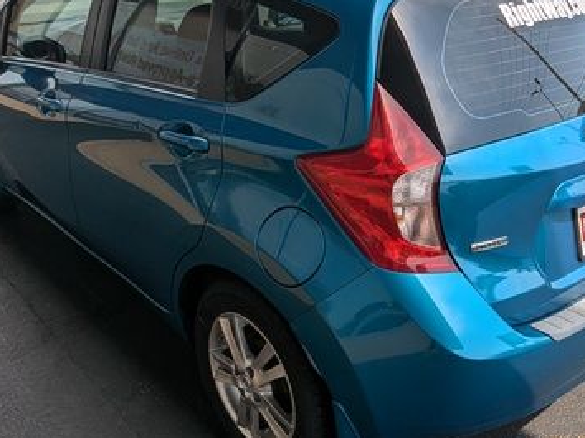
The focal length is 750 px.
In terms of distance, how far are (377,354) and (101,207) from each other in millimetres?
1563

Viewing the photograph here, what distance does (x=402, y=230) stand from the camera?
1959 mm

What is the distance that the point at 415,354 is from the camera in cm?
196

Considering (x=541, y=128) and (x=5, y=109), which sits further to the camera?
(x=5, y=109)

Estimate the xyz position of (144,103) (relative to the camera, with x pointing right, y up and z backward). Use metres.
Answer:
(-0.53, 0.42, -2.72)

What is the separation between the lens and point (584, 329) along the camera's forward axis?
7.14ft

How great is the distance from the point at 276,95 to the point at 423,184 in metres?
0.54

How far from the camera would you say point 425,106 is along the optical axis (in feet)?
6.58

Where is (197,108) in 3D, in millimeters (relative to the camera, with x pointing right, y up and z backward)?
(-311, 367, -2467)

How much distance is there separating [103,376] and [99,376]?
0.01m

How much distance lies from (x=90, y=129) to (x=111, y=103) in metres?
0.22

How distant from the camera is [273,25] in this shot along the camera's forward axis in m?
2.29

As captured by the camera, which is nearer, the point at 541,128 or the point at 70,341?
the point at 541,128

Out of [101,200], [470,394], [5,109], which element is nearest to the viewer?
[470,394]

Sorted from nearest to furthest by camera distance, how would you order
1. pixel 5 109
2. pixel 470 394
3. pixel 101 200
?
pixel 470 394 → pixel 101 200 → pixel 5 109

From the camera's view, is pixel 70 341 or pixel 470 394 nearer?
pixel 470 394

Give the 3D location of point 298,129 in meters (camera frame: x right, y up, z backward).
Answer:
(0.02, 0.26, -2.12)

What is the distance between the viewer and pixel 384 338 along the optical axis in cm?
197

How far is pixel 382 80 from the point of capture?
6.55ft

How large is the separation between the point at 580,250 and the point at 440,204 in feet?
2.01

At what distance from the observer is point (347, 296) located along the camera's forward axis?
2.00 m

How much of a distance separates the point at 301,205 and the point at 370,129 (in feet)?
0.97

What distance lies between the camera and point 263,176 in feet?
7.18
